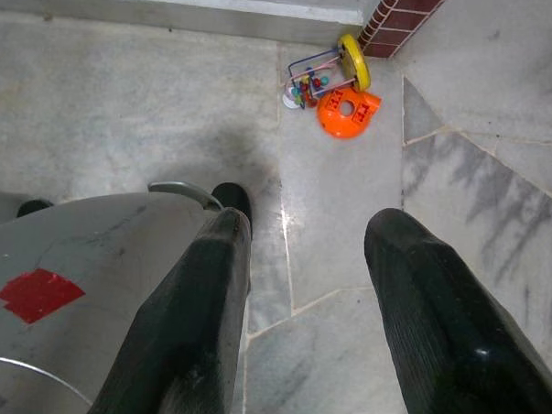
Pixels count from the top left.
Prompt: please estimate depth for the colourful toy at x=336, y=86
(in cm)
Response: 58.3 centimeters.

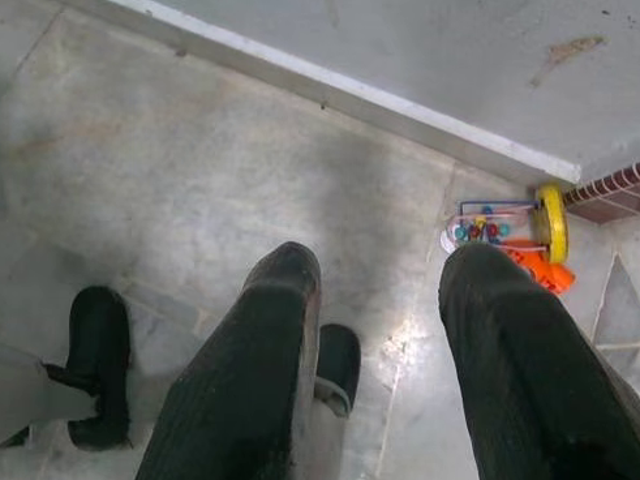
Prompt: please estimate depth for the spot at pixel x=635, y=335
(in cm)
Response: 61.0 centimeters.

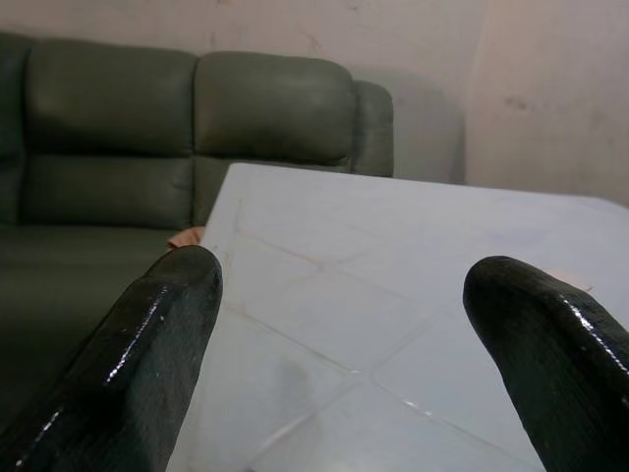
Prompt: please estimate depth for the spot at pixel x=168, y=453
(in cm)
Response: 7.4 centimeters.

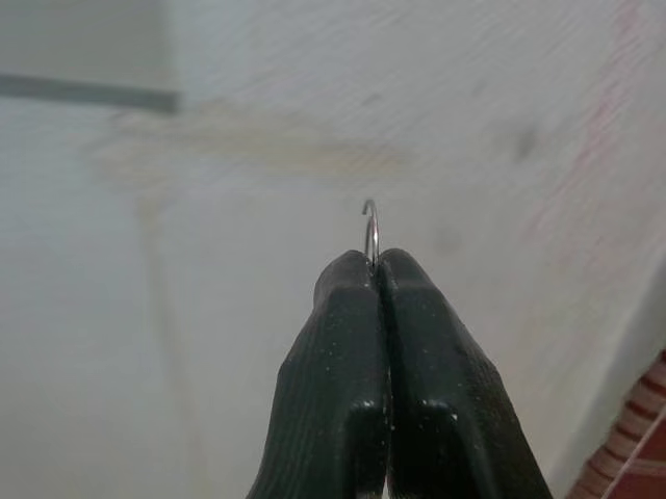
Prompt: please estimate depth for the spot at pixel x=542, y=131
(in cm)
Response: 22.0 centimeters.

